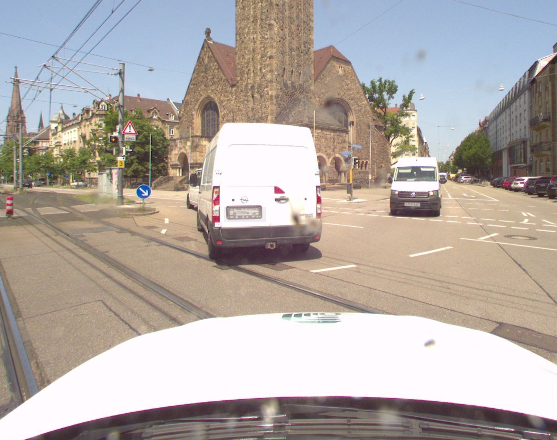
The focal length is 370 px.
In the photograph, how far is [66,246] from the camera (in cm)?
877

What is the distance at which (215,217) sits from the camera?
6.28 metres

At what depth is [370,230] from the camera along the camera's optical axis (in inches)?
409

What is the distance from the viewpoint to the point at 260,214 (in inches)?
257

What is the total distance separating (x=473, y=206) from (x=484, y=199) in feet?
22.8

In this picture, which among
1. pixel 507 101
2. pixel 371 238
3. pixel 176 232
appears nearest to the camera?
pixel 371 238

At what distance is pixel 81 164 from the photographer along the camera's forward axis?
58770 mm

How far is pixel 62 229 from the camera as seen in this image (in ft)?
39.6

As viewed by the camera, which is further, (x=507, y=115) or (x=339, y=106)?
(x=507, y=115)

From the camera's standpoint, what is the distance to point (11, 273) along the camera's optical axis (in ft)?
21.3

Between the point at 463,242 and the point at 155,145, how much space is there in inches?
2212

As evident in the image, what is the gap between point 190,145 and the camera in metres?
43.6

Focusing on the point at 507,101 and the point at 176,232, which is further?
the point at 507,101

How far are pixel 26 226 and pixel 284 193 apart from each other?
10525 mm

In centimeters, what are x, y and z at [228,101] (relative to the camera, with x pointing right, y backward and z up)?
(-637, -4644, 1526)

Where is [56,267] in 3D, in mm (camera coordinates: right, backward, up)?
(-3797, -6792, -756)

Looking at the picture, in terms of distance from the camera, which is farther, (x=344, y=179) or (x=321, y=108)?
(x=321, y=108)

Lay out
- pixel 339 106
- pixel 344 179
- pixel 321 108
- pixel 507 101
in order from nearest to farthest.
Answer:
pixel 344 179
pixel 321 108
pixel 339 106
pixel 507 101

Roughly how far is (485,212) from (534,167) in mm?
48333

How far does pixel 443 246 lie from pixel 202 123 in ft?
162

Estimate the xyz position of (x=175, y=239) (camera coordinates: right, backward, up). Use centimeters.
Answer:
(-250, -939, -44)

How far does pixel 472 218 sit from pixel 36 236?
14049 millimetres

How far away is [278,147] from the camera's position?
6.42 metres
